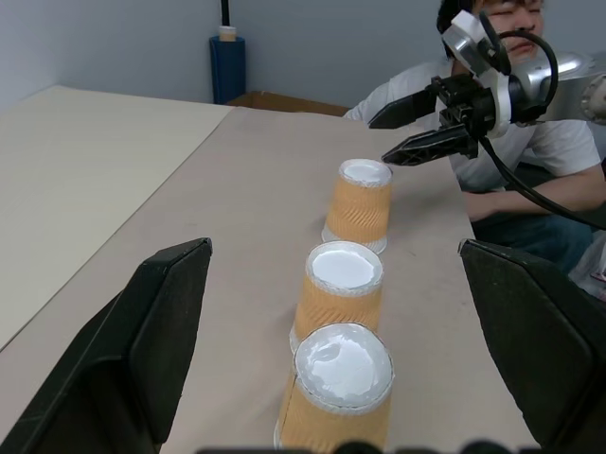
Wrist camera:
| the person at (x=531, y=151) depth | 85.1 centimeters |
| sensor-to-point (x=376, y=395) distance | 17.4 centimeters |
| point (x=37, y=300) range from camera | 31.4 centimeters |
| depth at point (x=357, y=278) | 24.1 centimeters |
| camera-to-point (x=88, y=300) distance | 31.7 centimeters |
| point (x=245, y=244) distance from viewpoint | 38.8 centimeters |
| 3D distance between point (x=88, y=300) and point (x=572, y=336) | 34.3 centimeters |
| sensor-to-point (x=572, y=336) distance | 6.2 centimeters |
